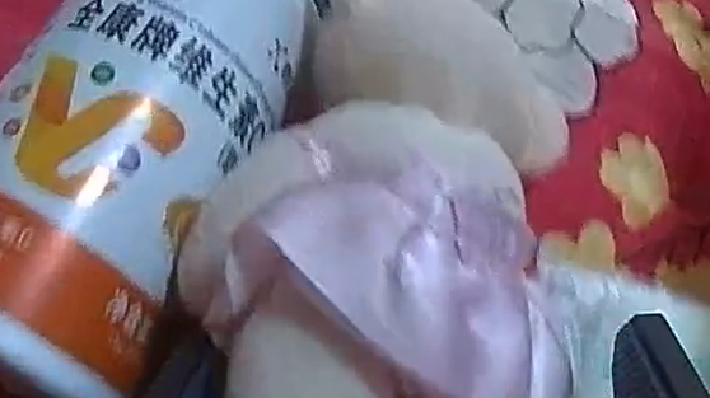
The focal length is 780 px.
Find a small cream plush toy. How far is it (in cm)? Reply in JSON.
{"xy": [359, 258], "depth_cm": 10.1}
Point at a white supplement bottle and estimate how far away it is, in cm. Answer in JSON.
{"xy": [41, 247], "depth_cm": 9.9}
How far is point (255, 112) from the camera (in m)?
0.13
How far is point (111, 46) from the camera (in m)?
0.12
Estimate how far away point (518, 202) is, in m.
0.13
